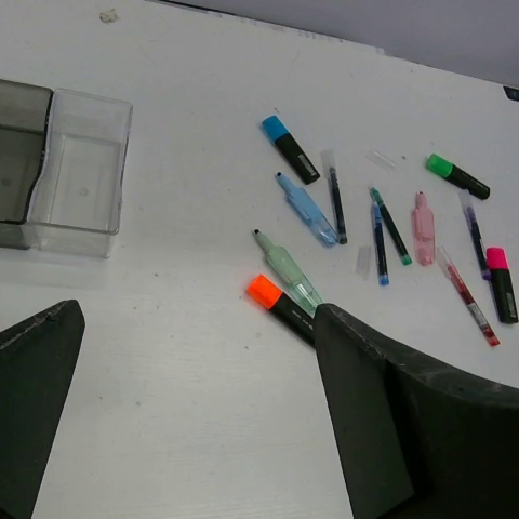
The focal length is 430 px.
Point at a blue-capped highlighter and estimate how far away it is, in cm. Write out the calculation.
Location: (300, 200)
Endpoints: (278, 173), (334, 243)
Span in the image = √((334 − 278)² + (243 − 173)²) = 90 px
True span ≈ 11.4 cm
Distance from the camera = focal length × true span / span in the image = 430 × 11.4 / 90 = 54.5 cm
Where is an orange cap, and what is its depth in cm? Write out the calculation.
Location: (264, 291)
Endpoints: (253, 282), (276, 302)
Span in the image = √((276 − 253)² + (302 − 282)²) = 30 px
True span ≈ 3.3 cm
Distance from the camera = focal length × true span / span in the image = 430 × 3.3 / 30 = 47.3 cm
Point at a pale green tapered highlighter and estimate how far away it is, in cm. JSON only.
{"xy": [297, 285], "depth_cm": 48.2}
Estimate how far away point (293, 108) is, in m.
0.608
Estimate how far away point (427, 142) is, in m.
0.658
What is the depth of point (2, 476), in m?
0.096
